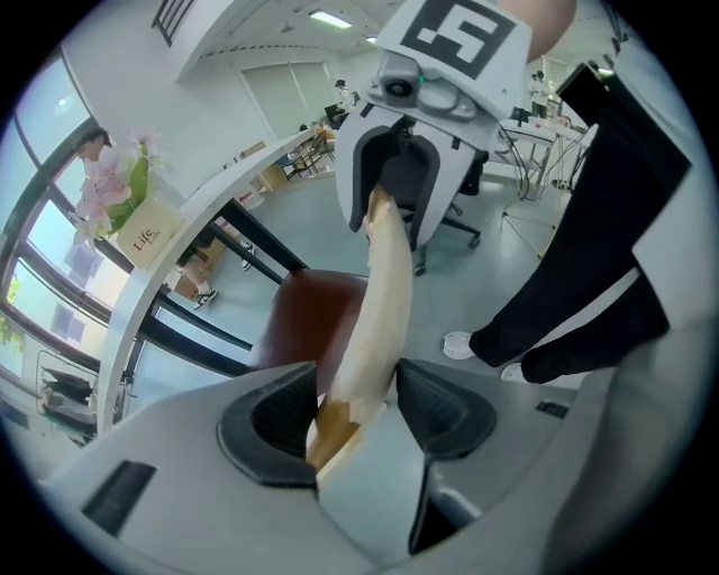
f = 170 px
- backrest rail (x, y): (263, 237)
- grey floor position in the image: (507, 254)
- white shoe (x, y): (460, 345)
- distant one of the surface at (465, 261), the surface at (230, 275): the surface at (230, 275)
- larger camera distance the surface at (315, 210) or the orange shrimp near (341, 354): no orange shrimp in this image
